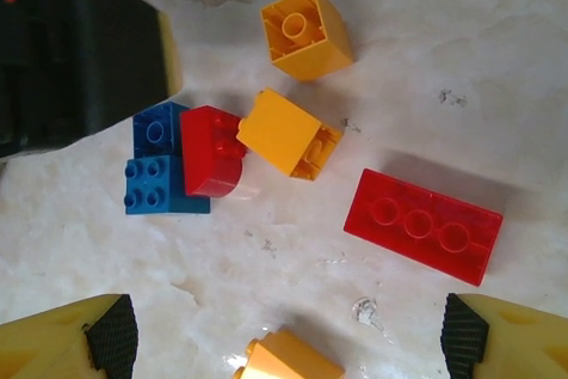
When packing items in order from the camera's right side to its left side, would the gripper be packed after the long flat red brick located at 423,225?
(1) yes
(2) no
(1) yes
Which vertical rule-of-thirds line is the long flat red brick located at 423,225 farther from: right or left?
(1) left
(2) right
(1) left
